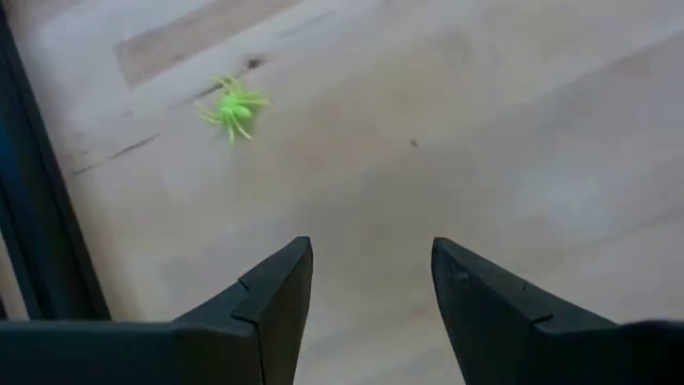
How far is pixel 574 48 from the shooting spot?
148mm

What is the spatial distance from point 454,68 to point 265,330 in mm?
138

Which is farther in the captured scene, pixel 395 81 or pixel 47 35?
pixel 47 35

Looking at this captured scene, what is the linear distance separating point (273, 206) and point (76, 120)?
0.114 m

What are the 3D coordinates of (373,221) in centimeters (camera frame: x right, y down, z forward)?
(1.3, 1.2, 15.5)

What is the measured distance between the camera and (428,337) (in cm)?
15.0

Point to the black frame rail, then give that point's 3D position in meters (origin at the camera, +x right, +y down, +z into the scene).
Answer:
[44,214], at (-0.148, 0.009, 0.169)

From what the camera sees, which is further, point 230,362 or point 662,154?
point 662,154

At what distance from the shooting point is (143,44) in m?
0.172

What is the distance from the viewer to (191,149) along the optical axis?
16.7cm

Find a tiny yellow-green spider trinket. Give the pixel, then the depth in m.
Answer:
(232, 107), 0.164 m

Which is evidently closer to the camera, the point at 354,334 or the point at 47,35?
the point at 354,334

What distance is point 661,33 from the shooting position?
0.473 ft

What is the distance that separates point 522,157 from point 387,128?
0.195 feet

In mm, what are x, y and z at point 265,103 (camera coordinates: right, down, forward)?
(-37, -44, 163)

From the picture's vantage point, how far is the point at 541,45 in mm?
150

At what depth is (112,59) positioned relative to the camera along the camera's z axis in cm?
17.4

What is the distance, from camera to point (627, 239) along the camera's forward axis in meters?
0.142
